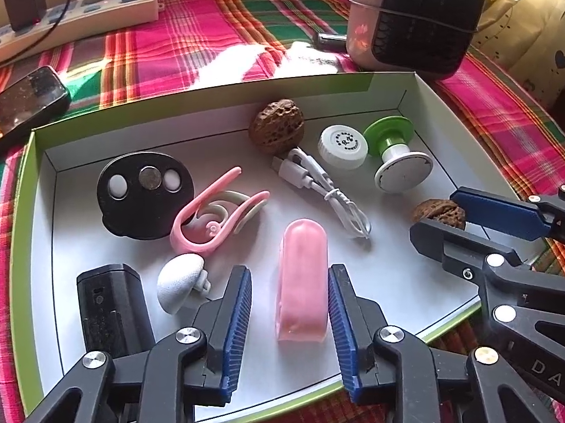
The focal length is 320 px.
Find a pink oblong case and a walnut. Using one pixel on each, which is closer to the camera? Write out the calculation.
Pink oblong case: pixel (303, 253), depth ≈ 12.0 cm
Walnut: pixel (277, 128), depth ≈ 16.1 cm
Comparison: 12.0 < 16.1
Closer: pink oblong case
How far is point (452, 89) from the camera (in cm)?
27.4
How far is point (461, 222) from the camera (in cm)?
14.4
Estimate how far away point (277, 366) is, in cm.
11.6
